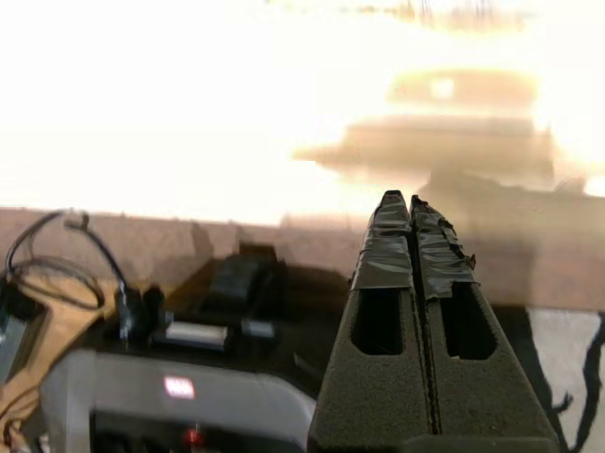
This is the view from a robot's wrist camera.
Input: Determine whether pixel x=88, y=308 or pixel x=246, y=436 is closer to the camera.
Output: Looks like pixel x=246, y=436.
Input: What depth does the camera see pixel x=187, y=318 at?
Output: The depth is 560 mm.
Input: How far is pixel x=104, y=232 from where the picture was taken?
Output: Pixel x=104, y=232 sits about 783 mm away.
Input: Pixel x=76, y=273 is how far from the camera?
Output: Pixel x=76, y=273 sits about 839 mm away.
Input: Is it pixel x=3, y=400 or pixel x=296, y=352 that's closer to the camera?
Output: Pixel x=296, y=352 is closest.
